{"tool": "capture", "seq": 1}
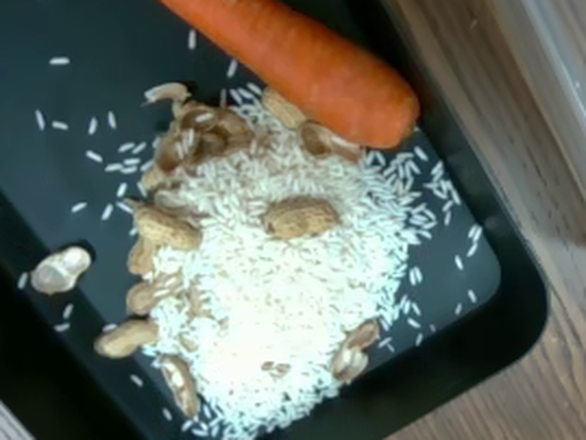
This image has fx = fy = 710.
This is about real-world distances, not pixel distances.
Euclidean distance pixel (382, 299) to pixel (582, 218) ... 88 mm
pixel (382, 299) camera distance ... 285 mm
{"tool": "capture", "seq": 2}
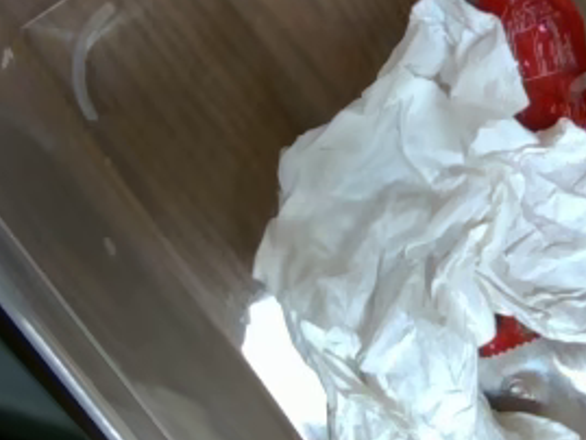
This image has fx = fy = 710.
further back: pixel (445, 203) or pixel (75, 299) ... pixel (75, 299)
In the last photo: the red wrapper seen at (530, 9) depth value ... 212 mm
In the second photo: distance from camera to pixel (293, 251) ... 230 mm
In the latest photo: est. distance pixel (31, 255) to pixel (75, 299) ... 20 mm
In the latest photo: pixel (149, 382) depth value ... 266 mm
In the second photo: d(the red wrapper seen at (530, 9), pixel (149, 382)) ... 183 mm
